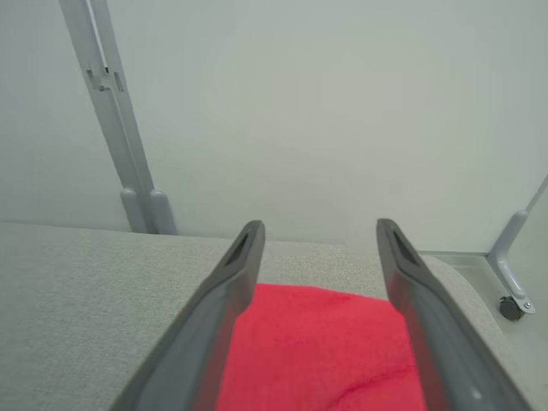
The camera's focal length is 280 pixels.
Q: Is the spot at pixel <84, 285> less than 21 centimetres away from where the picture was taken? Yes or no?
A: no
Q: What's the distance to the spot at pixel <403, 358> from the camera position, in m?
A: Close to 0.226 metres.
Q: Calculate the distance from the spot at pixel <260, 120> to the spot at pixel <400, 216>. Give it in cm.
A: Approximately 43.4 centimetres.
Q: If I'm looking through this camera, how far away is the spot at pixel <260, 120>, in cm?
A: Maybe 59.5 centimetres.
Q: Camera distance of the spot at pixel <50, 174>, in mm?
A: I'd estimate 704 millimetres.
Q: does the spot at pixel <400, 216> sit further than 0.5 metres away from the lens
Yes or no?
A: yes
